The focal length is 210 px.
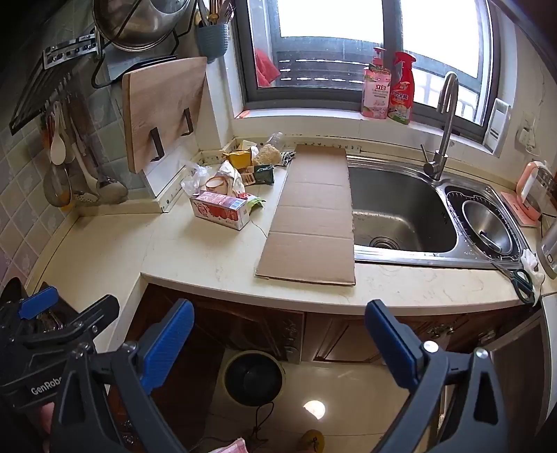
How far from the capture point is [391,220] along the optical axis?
678 millimetres

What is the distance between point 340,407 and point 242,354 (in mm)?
515

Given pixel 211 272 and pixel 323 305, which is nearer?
pixel 323 305

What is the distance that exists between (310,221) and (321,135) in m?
0.392

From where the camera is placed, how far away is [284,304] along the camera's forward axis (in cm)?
33.3

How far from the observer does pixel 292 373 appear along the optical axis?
837 millimetres

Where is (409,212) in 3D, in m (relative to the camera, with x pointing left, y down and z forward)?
(-0.449, -0.091, 0.632)

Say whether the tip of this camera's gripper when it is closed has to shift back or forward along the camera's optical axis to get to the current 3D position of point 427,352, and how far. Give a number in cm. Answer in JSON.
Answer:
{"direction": "back", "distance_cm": 6.8}

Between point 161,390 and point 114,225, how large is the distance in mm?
497

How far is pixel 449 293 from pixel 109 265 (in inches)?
28.49

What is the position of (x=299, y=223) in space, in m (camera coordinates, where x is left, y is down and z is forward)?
(-0.041, -0.031, 0.417)

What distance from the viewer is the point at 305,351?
65.8cm

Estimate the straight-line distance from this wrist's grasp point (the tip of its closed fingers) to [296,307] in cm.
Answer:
21.9

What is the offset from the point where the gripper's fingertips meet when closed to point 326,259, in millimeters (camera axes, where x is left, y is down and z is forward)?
(-79, -3, 224)

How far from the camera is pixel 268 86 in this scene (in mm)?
671

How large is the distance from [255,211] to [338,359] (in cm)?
67.4

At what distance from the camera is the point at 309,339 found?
54.1 cm

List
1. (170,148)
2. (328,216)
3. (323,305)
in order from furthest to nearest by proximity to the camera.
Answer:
(170,148)
(328,216)
(323,305)

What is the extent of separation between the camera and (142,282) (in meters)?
0.379

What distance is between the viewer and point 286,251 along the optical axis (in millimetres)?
373

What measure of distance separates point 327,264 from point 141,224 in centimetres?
46.6

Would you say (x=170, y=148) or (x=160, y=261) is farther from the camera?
(x=170, y=148)

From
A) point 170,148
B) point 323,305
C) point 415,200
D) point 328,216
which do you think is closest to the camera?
point 323,305

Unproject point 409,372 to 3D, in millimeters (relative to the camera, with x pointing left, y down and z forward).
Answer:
(-50, 51, 59)

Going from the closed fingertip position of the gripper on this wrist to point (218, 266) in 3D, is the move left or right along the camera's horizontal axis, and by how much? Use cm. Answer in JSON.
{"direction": "left", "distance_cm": 10.9}

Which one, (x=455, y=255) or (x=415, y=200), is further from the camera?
(x=415, y=200)

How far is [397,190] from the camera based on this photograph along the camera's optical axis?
0.615 meters
